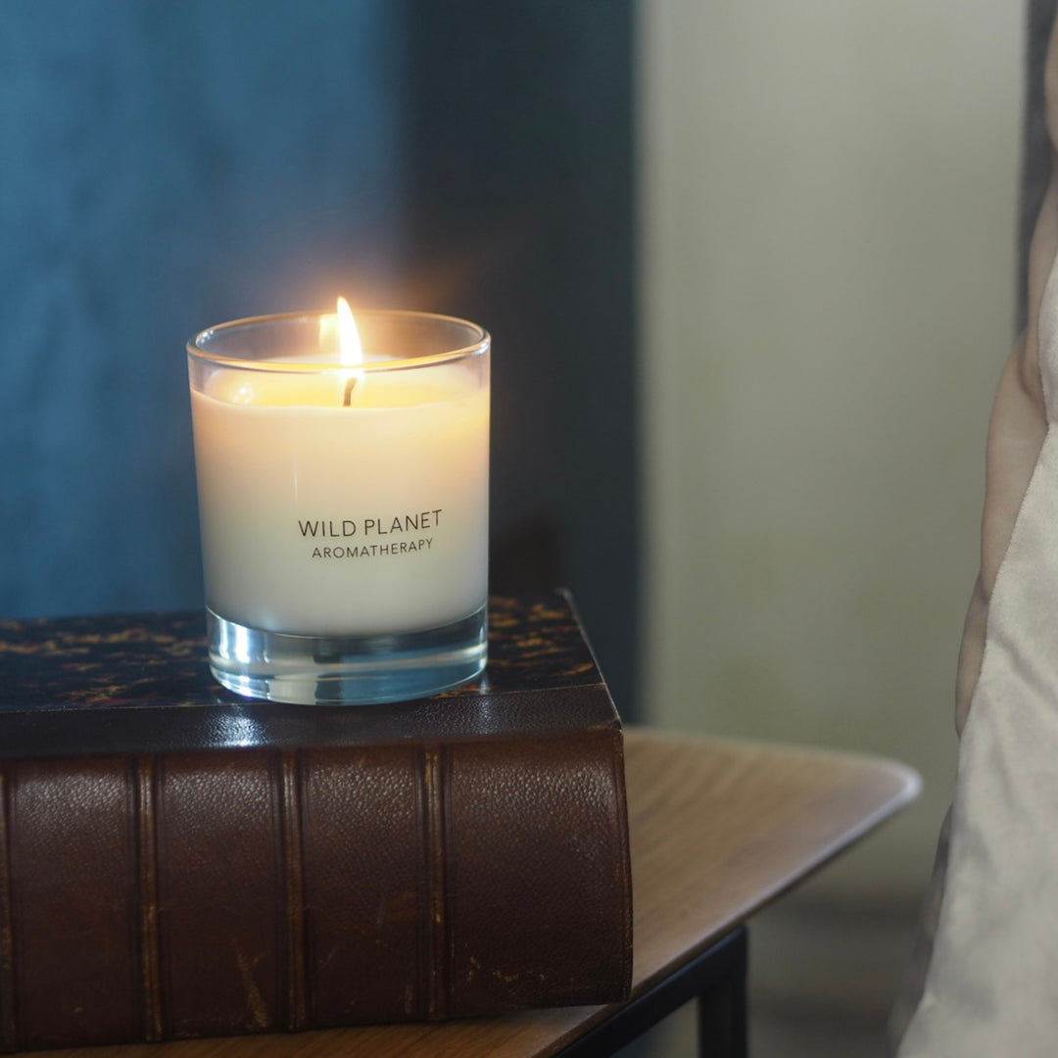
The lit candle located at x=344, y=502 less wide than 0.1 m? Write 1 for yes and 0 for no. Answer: 1
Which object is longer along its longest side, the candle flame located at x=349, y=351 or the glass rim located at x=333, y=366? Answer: In real life, the glass rim.
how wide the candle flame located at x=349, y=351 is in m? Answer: Just about 0.006 m.
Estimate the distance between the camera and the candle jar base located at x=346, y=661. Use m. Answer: About 0.533 m from the camera.
